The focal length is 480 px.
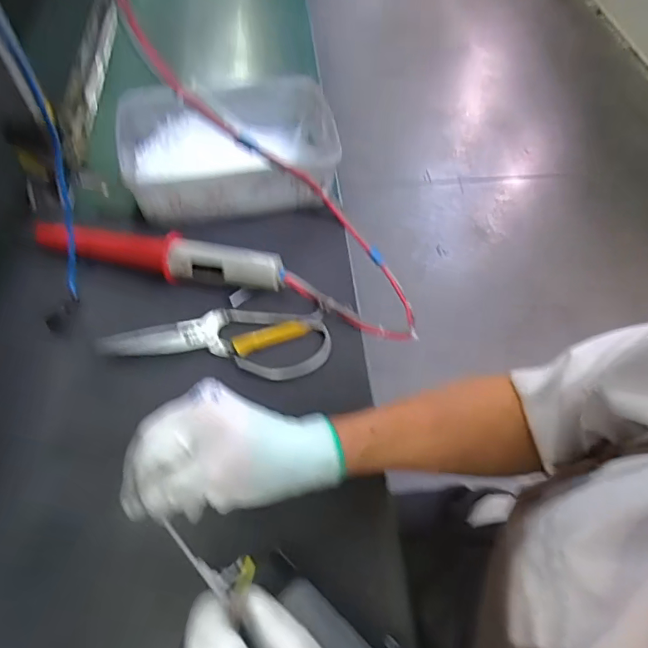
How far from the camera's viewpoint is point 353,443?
1.127 ft

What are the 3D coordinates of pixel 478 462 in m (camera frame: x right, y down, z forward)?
(0.116, 0.104, 0.360)

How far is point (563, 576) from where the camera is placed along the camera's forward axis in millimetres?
200

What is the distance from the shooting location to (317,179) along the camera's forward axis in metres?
0.498

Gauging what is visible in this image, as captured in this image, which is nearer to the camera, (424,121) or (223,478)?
(223,478)

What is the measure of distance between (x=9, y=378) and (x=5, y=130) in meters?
0.250

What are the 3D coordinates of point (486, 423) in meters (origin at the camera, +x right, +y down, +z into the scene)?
(0.122, 0.075, 0.360)

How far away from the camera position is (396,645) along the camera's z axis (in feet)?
1.067

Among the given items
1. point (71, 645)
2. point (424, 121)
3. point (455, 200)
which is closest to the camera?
point (71, 645)

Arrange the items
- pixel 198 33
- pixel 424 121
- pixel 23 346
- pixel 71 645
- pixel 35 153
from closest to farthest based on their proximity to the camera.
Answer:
pixel 71 645 < pixel 23 346 < pixel 35 153 < pixel 198 33 < pixel 424 121

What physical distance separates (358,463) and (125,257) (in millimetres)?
301

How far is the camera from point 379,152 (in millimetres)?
1824

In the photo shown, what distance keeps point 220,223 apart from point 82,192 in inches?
6.20

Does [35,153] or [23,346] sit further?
[35,153]

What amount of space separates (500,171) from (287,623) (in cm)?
174.3

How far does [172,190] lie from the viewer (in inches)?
18.39

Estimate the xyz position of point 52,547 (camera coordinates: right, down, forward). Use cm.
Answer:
(-21.7, 17.9, 38.3)

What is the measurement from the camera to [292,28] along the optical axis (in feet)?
3.400

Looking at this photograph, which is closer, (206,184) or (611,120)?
(206,184)

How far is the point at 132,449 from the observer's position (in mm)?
331

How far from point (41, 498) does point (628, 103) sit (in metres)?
2.127

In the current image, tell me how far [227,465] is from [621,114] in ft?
6.669

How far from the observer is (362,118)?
5.787ft
